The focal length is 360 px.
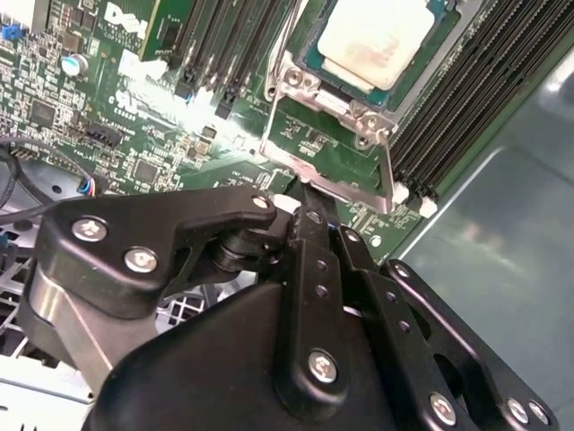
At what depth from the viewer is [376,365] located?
78 mm

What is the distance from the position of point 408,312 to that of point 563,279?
87 mm

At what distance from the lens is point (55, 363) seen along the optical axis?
7.18 inches

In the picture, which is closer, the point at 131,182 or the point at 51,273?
the point at 51,273

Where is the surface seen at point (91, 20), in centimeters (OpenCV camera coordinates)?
(-8.9, -8.9, 16.1)

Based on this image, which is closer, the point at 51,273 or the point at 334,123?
the point at 51,273

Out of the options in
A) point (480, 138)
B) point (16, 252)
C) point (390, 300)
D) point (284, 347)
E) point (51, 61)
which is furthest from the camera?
point (16, 252)

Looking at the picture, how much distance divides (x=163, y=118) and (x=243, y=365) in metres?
0.157

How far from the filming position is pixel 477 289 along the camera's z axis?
16.9 centimetres

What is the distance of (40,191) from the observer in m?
0.206

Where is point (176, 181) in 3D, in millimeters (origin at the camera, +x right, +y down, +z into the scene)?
(-64, -19, 208)

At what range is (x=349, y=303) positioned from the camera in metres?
0.101

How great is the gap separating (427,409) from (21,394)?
20.8 centimetres

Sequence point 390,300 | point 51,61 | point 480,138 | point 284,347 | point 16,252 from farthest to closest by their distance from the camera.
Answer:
point 16,252 → point 480,138 → point 51,61 → point 390,300 → point 284,347

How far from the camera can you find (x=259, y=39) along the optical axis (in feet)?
0.547

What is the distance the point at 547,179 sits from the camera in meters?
0.159

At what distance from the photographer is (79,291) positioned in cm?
6.6

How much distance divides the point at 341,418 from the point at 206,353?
0.086ft

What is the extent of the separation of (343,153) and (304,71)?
0.050m

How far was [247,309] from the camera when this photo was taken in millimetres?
76

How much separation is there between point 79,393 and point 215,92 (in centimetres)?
16.9

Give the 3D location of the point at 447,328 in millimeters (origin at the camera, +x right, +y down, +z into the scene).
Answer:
(46, 32, 100)
